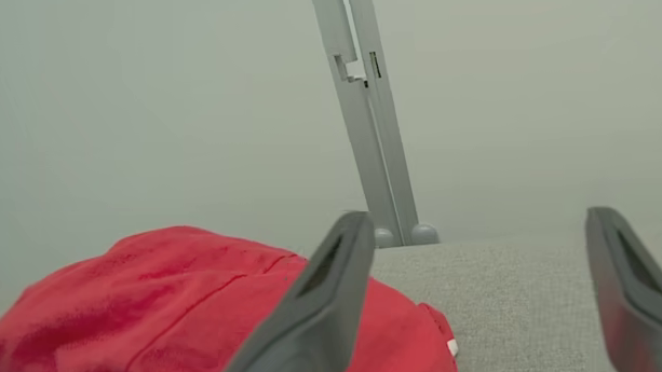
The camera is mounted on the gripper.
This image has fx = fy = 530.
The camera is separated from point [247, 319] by 222 millimeters.
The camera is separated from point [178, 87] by 835 millimeters.
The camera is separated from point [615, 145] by 638 millimeters.
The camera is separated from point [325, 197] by 824 millimeters.
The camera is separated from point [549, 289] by 353 millimeters.
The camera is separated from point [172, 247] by 263 millimeters.
